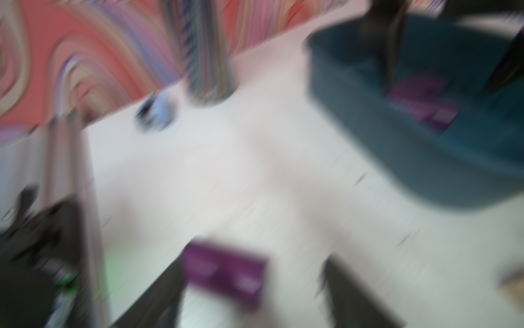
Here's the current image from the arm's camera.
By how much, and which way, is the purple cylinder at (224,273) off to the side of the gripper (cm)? 2.0 to the left
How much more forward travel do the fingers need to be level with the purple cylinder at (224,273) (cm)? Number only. 1.7
